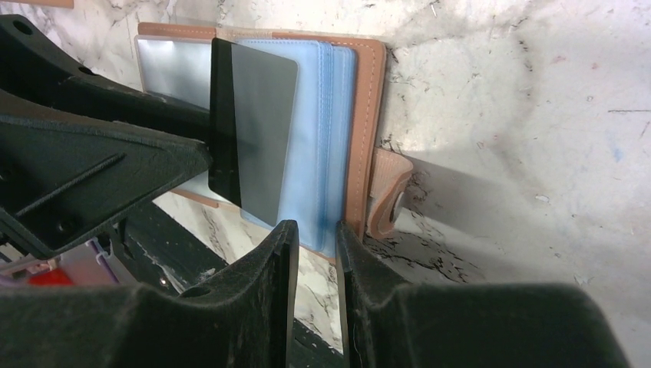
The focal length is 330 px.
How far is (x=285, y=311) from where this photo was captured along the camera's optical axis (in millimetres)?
108

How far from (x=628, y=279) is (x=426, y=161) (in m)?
0.069

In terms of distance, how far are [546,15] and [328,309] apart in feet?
0.528

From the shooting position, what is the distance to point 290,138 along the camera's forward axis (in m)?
0.146

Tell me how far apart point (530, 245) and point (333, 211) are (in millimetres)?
75

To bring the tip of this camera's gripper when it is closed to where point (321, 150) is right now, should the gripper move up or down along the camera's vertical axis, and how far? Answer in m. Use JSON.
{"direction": "up", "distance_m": 0.034}

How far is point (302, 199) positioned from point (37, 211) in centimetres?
11.5

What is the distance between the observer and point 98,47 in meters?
0.285

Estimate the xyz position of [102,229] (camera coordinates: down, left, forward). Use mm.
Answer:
(20, 102, 150)

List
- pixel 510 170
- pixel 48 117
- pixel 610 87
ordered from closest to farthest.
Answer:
1. pixel 610 87
2. pixel 510 170
3. pixel 48 117

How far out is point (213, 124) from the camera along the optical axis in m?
0.169

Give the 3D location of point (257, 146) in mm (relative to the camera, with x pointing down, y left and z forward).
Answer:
(-19, 33, 158)

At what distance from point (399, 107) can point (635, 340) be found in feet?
0.341

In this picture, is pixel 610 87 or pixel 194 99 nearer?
pixel 610 87

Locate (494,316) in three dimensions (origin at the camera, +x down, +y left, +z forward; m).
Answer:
(0.012, -0.016, 0.032)

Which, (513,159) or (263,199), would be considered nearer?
(513,159)

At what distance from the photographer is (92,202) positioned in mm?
151

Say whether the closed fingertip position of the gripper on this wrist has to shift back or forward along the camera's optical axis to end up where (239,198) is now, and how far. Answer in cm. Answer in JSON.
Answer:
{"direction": "forward", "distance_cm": 2.7}

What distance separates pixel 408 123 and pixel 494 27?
0.041 meters

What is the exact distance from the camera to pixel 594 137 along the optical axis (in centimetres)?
9.3

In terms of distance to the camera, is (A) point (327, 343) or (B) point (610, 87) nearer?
(B) point (610, 87)

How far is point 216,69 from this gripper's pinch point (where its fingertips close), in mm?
89

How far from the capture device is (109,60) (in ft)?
0.916

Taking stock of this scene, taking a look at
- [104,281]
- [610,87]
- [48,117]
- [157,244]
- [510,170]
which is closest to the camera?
[610,87]

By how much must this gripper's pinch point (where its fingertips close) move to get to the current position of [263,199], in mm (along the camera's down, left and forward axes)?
(-12, 27, 17)

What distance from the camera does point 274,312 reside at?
0.291 feet

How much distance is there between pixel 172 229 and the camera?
0.944 feet
